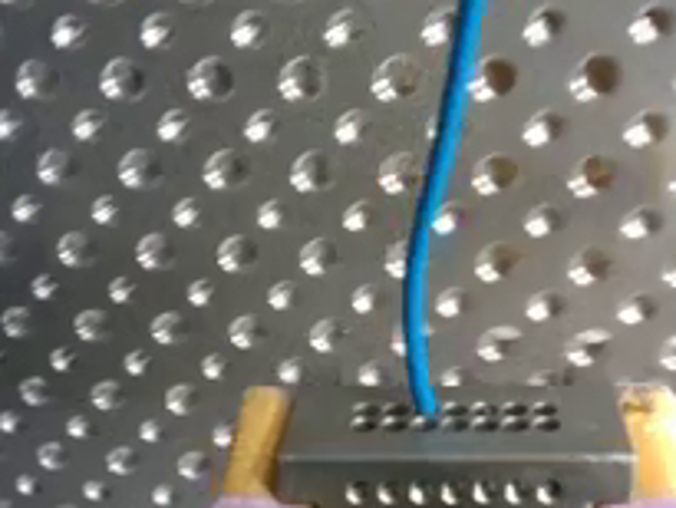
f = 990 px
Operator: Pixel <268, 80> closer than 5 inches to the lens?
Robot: no
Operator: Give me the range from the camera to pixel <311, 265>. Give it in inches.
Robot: approx. 8.9 inches
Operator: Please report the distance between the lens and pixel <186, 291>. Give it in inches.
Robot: approx. 9.4 inches
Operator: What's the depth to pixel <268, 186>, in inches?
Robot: approx. 8.7 inches
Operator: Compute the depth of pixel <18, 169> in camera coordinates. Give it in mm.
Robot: approx. 237 millimetres
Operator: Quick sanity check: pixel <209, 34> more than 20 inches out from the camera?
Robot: no
